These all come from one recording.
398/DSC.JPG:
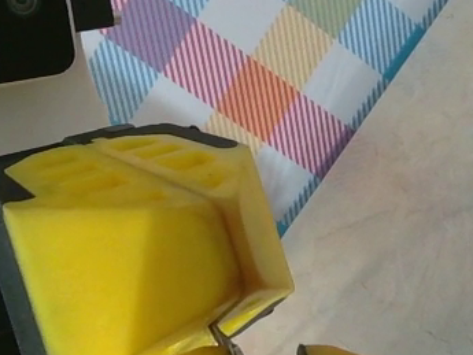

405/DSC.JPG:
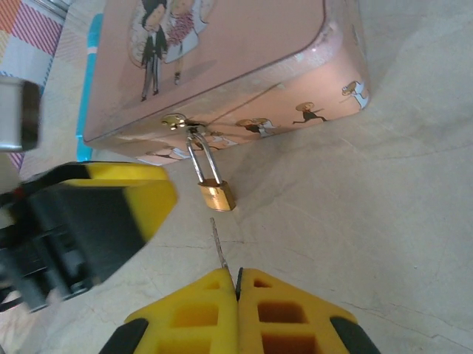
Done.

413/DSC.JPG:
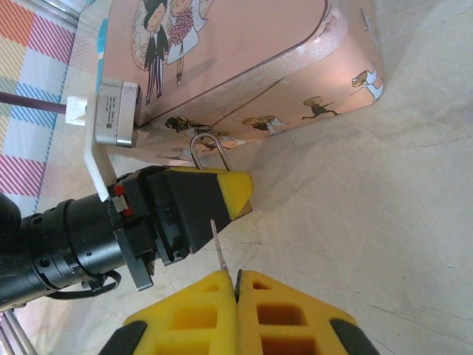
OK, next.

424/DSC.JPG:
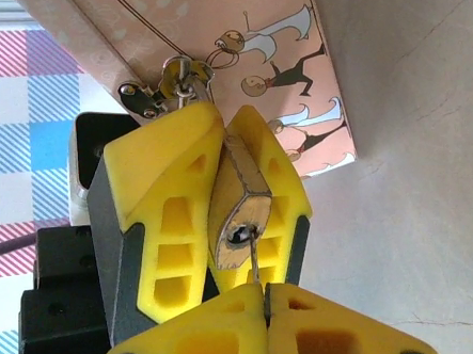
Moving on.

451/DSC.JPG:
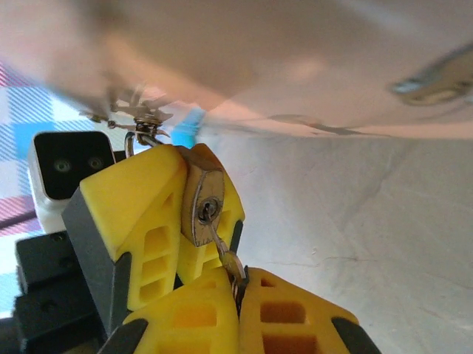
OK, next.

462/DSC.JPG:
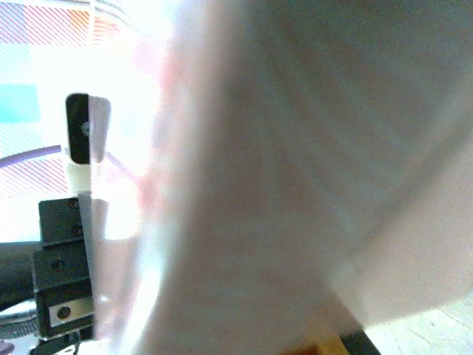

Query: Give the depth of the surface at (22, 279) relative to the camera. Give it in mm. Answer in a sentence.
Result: It's roughly 189 mm from the lens.
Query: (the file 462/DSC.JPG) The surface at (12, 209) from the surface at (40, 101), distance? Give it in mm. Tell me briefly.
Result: Looks like 263 mm.
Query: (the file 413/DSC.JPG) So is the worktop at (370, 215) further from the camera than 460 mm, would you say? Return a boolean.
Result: False
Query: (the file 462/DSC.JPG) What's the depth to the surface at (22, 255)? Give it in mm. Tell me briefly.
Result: 197 mm, roughly.
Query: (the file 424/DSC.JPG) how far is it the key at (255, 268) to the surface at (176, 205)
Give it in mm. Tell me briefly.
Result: ~27 mm
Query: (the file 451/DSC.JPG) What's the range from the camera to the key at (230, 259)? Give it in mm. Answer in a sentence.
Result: The depth is 89 mm.
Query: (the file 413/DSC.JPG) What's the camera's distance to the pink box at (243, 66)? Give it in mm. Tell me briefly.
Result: Depth: 161 mm.
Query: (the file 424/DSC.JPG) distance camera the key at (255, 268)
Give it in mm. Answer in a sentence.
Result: The key at (255, 268) sits about 116 mm away.
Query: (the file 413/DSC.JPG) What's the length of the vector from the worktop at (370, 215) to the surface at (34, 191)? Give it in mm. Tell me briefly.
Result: Around 788 mm, point to point.
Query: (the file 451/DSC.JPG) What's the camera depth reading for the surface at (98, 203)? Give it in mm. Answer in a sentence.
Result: Its depth is about 97 mm.
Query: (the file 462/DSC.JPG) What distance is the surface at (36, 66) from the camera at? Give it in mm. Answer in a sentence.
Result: That's 669 mm.
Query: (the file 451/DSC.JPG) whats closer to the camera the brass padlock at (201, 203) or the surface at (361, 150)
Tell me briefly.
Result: Should be the brass padlock at (201, 203).
